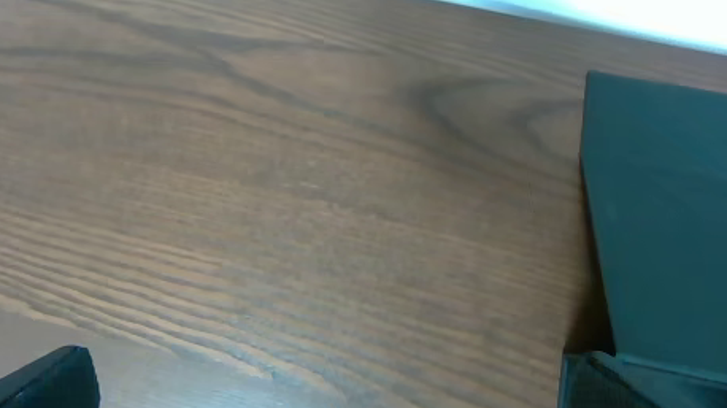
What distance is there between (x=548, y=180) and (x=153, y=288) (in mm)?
334

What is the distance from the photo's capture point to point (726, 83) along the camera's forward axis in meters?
0.464

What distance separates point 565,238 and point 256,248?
24.9 centimetres

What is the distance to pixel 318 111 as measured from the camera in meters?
0.445

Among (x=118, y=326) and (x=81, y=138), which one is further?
(x=81, y=138)

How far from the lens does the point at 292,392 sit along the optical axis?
0.389 metres

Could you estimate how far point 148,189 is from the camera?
0.423 metres

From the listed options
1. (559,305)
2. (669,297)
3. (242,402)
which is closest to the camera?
(669,297)

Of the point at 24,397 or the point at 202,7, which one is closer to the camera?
the point at 24,397

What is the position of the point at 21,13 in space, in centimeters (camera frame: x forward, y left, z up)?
(46.2, 32.6, 18.2)

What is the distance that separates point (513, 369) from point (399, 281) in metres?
0.107

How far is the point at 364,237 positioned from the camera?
0.419 meters

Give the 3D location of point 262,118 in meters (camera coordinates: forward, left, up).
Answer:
(0.442, 0.088, 0.074)

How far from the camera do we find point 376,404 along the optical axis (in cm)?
38.9

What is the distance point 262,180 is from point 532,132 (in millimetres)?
232

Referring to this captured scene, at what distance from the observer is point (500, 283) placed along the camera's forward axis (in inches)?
16.30

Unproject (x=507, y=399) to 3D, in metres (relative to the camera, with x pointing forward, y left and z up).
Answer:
(0.394, -0.106, -0.145)

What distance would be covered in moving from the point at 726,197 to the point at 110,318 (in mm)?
494

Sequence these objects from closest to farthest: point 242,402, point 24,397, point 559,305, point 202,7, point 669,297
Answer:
point 24,397, point 669,297, point 242,402, point 559,305, point 202,7

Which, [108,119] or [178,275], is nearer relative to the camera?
[178,275]

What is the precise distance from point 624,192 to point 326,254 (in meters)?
0.237

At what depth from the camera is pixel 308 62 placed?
0.457 meters

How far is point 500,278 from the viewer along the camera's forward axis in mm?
415
